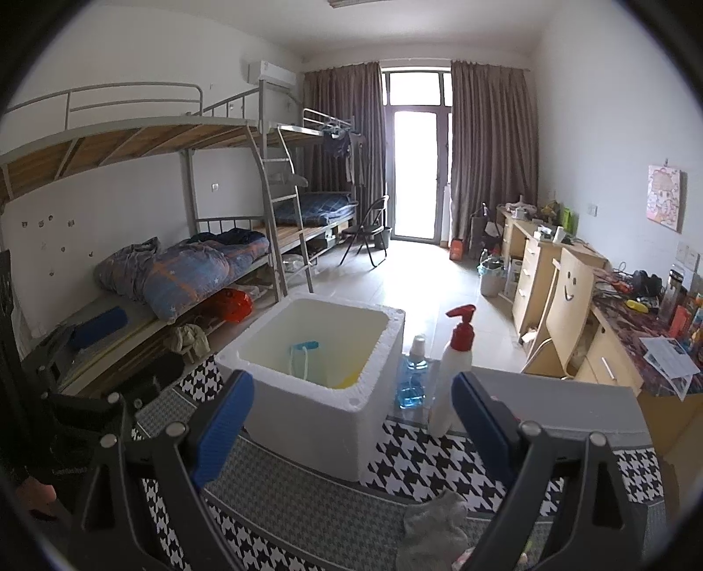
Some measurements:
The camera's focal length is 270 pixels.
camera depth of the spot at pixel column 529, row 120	2.2 m
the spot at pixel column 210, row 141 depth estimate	1.8 m
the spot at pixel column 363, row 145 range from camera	3.1 m
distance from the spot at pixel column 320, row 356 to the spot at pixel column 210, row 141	2.3 m
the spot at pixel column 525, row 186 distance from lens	2.6 m
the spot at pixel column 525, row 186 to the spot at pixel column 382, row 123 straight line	2.0 m
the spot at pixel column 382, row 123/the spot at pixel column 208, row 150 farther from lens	the spot at pixel column 382, row 123
